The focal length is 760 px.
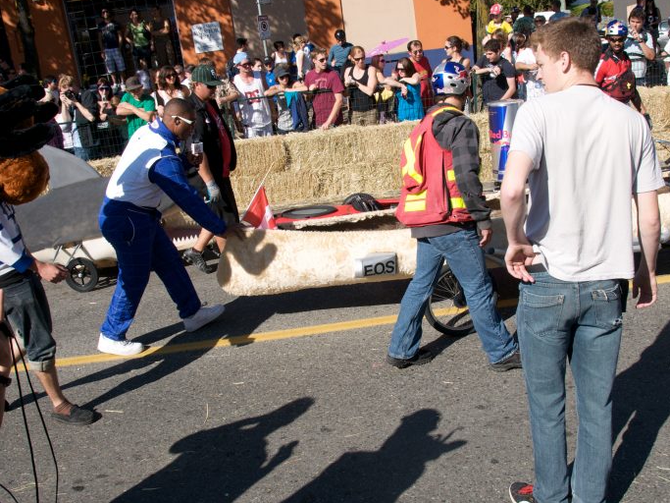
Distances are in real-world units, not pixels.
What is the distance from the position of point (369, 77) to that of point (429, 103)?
1.11 meters

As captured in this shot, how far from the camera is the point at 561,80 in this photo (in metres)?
2.86

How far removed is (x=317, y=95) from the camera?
12.2 meters

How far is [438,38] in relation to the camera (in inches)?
787

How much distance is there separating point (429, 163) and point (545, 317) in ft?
5.88

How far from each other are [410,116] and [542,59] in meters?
9.35

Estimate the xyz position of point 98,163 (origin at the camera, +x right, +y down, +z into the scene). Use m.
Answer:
(-3.40, -1.27, 11.13)

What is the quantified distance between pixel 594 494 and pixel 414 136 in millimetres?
2324

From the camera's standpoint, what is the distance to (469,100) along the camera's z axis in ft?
42.4

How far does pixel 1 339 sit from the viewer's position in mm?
2397

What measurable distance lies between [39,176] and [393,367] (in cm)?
246

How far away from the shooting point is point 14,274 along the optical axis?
4.37 metres

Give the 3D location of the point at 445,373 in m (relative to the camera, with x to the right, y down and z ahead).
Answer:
(0.71, 0.79, 4.84)

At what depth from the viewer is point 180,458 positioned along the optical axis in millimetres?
4249

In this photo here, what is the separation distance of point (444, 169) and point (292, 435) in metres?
1.79

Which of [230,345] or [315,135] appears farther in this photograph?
[315,135]

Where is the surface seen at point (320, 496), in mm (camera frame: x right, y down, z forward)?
(-70, 1196, 3710)

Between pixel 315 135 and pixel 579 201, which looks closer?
pixel 579 201

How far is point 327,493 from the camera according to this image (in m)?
3.73

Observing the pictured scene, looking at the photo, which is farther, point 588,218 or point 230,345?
point 230,345

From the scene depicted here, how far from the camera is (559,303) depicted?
2.92 meters

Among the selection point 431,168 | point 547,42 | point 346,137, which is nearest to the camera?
point 547,42

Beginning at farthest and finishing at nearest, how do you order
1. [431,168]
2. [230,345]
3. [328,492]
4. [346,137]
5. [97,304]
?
[346,137] > [97,304] > [230,345] > [431,168] > [328,492]
